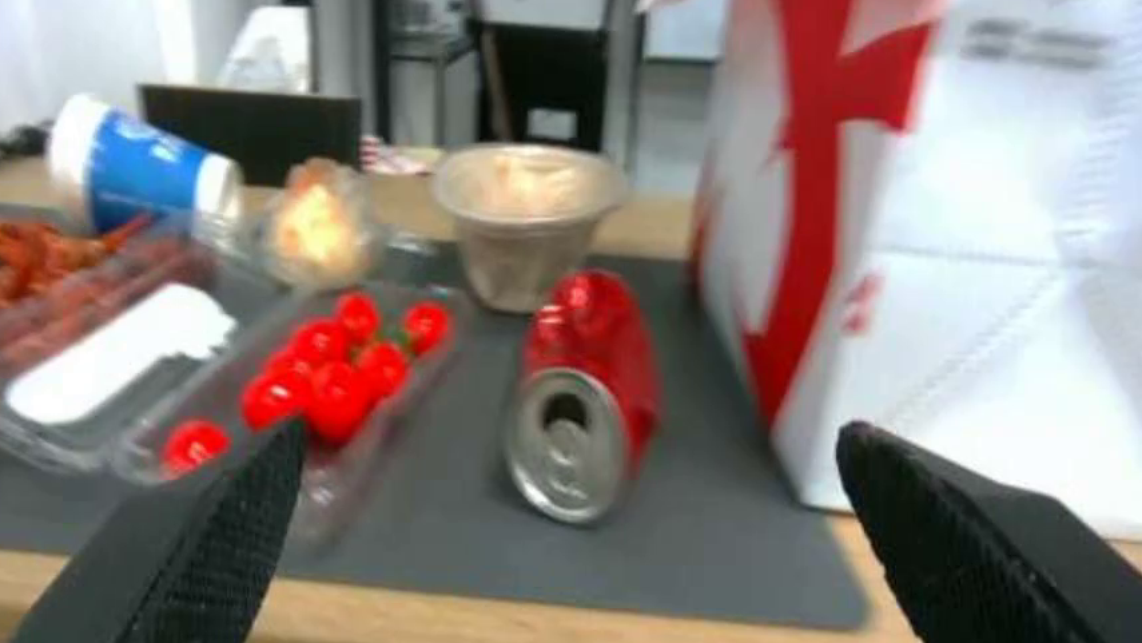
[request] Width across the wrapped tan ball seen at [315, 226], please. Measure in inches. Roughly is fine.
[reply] About 3 in, judging by the image.
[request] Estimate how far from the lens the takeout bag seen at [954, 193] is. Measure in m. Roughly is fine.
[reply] It's 0.26 m away.
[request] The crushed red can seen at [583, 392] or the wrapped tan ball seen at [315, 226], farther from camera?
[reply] The farther one is the wrapped tan ball.
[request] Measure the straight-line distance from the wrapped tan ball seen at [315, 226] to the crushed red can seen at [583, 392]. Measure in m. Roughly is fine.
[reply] About 0.29 m apart.
